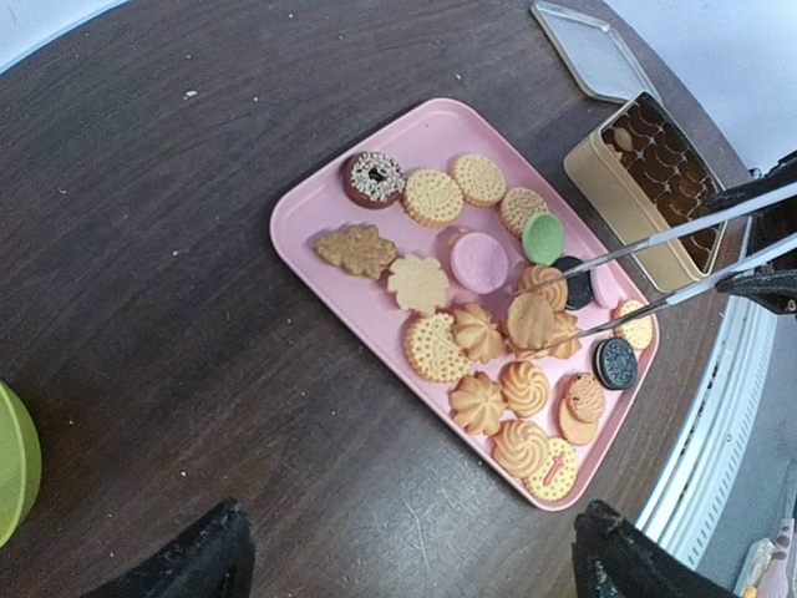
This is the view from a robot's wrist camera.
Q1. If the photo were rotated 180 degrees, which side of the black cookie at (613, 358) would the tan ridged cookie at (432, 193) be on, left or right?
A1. Right

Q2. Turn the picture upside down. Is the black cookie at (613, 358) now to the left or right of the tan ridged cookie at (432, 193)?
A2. Left

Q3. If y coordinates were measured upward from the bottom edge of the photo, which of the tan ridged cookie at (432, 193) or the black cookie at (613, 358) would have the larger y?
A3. The tan ridged cookie

